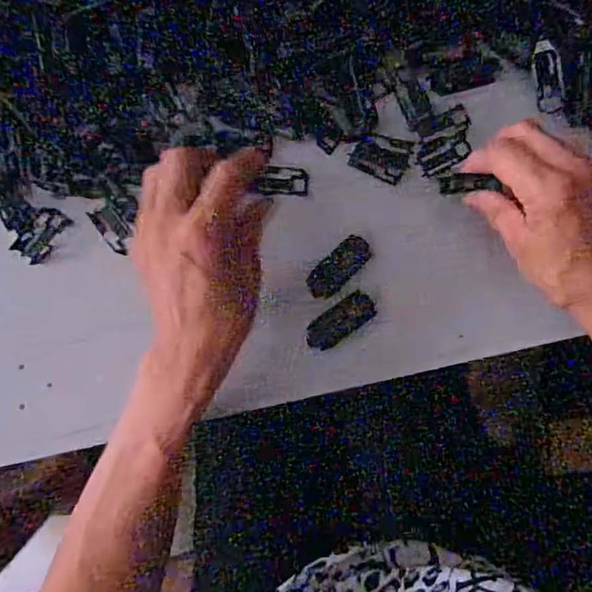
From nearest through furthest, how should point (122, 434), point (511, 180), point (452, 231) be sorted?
point (511, 180) < point (122, 434) < point (452, 231)

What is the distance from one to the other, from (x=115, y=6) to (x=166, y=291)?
19.9cm

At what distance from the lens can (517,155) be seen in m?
0.29

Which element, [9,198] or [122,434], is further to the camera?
[9,198]

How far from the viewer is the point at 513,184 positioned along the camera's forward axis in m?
0.29

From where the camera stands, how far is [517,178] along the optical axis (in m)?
0.29

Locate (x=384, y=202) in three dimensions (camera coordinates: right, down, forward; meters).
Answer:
(0.063, -0.067, 0.364)

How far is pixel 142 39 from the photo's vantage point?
353 mm

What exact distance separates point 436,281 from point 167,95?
8.97 inches

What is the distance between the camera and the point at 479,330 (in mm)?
362

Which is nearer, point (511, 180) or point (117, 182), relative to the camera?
point (511, 180)

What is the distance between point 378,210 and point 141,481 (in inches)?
8.86

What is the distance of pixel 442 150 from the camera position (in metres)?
0.36

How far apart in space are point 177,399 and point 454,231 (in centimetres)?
21.4

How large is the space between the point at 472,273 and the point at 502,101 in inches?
4.91

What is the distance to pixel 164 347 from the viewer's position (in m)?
0.31

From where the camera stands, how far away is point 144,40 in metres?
0.35

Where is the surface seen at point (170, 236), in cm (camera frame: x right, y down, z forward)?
(-6.6, -3.2, 28.5)

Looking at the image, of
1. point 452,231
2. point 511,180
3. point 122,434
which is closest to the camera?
point 511,180

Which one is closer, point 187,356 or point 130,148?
point 187,356

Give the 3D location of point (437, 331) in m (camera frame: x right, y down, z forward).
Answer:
(0.101, 0.024, 0.367)

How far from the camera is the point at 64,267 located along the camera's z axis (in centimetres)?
48.0

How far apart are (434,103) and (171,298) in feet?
0.76
